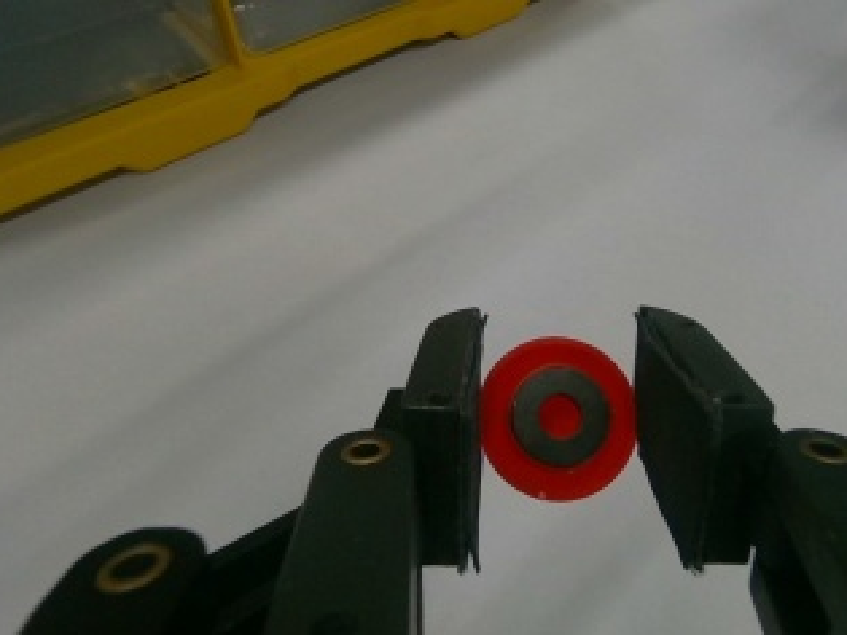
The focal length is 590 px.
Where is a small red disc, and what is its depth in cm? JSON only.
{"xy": [560, 418], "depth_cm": 8.9}
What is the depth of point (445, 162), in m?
0.279
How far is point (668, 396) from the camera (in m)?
0.084
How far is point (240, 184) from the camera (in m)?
0.258
